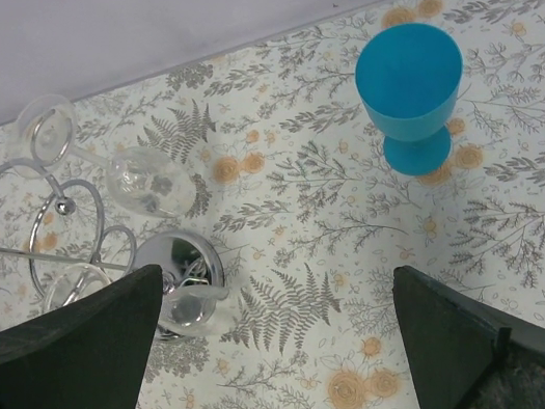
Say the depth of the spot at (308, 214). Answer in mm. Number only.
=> 500
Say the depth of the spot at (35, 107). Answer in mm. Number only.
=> 325
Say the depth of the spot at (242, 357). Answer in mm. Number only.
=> 485
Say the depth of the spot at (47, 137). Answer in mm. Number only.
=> 319
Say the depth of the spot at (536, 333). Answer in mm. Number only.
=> 83
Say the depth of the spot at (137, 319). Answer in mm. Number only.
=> 124
